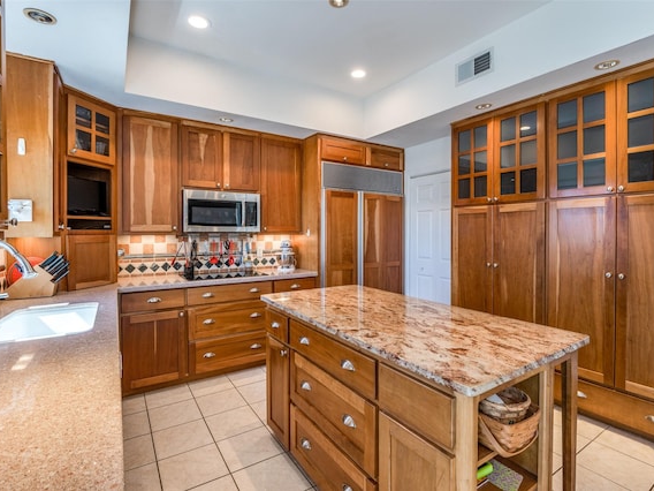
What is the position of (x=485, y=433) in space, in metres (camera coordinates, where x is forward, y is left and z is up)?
(1.14, -0.53, -0.63)

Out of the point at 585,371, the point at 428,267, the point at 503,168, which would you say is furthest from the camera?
the point at 428,267

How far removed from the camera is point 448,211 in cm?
398

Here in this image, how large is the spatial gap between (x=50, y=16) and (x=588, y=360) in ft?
13.3

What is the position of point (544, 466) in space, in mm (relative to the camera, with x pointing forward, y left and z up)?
(1272, -819, -831)

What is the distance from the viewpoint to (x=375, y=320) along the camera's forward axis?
1665 millimetres

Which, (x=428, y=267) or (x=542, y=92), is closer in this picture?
(x=542, y=92)

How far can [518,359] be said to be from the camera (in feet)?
3.84

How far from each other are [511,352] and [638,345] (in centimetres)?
175

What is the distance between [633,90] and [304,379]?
112 inches

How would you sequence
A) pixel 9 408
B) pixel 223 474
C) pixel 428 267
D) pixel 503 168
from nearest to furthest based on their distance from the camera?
1. pixel 9 408
2. pixel 223 474
3. pixel 503 168
4. pixel 428 267

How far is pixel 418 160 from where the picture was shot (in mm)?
4293

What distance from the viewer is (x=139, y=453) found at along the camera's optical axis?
217 centimetres

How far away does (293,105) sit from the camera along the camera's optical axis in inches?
139

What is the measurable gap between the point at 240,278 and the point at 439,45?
2723 mm

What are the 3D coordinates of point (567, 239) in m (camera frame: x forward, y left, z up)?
(2.60, -1.85, 0.05)

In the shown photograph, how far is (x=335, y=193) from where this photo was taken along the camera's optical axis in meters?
3.89

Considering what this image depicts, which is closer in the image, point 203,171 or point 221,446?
point 221,446

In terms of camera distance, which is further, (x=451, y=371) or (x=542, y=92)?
(x=542, y=92)

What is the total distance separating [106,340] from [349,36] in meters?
2.65

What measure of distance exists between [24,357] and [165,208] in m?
2.26

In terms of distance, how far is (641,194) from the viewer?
222 centimetres

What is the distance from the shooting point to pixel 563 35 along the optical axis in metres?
2.25
